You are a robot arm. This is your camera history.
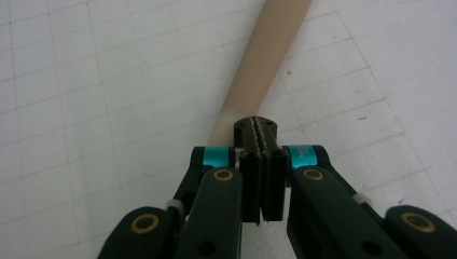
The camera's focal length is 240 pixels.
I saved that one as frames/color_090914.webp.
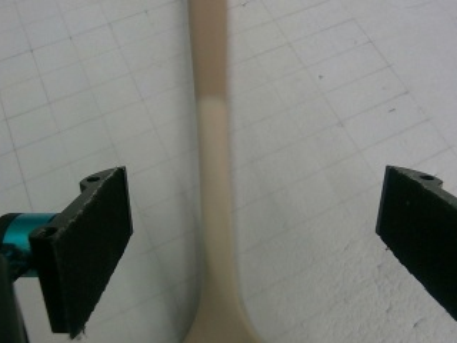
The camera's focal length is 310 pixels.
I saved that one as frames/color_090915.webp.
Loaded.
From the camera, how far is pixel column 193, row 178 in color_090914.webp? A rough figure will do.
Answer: approx. 7 centimeters
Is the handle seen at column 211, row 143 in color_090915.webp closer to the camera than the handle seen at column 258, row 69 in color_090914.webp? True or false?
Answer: false
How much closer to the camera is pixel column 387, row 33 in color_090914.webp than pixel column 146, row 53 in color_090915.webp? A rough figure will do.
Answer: 5 centimeters
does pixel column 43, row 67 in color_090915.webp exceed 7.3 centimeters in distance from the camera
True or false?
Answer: true
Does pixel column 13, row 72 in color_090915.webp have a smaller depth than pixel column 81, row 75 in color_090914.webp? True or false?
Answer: false
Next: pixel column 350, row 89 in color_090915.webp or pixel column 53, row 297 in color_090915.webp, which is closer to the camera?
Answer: pixel column 53, row 297 in color_090915.webp
